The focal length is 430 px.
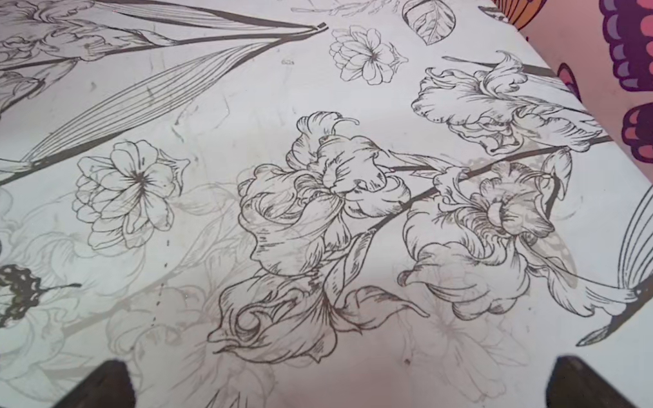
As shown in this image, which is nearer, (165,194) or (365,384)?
(365,384)

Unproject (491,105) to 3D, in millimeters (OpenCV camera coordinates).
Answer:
(113, -64, 289)

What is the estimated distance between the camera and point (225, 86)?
0.905 ft

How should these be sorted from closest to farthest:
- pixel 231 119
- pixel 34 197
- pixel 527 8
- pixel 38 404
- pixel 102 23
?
pixel 38 404 → pixel 34 197 → pixel 231 119 → pixel 102 23 → pixel 527 8

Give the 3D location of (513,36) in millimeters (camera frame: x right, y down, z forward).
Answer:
(154, -129, 337)

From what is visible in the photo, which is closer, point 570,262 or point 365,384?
point 365,384

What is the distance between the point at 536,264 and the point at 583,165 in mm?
84

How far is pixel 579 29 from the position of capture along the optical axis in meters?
0.35

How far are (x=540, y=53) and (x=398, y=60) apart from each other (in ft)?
0.59

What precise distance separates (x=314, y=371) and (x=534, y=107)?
219 millimetres

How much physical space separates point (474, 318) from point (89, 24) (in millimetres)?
303

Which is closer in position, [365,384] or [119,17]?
[365,384]

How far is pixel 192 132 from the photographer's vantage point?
9.92 inches

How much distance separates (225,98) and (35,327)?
0.479 feet

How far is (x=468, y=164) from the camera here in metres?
0.26

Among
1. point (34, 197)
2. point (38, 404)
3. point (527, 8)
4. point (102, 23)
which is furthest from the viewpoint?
point (527, 8)

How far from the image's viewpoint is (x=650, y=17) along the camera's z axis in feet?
0.93

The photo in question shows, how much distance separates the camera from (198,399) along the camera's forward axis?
178mm

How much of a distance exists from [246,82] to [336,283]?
0.14 meters

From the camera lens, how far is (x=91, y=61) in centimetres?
27.8

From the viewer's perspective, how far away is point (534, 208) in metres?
0.24

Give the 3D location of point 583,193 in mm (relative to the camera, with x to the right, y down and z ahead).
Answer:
(151, -7, 251)

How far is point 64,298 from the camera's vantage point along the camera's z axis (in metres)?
0.19
